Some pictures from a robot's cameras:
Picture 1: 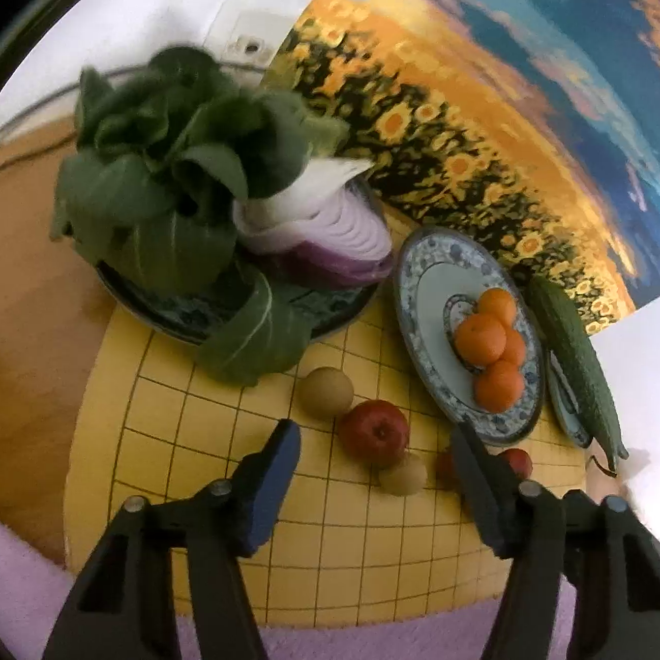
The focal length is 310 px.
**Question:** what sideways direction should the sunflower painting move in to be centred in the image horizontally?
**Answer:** Left

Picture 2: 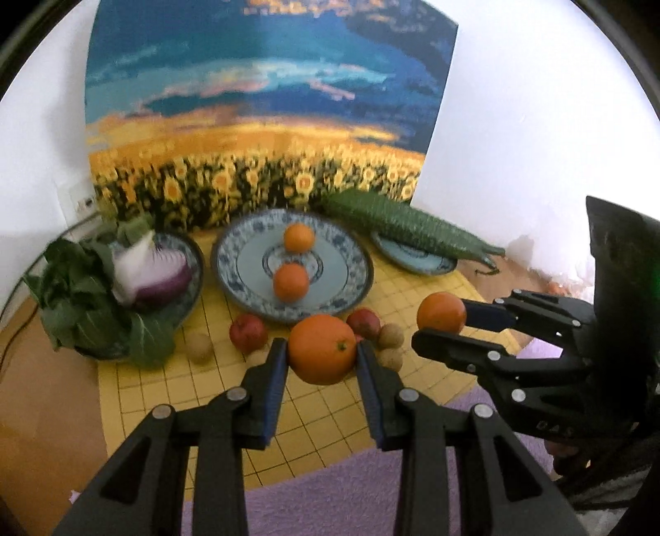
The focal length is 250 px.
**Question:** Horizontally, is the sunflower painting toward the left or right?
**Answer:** Left

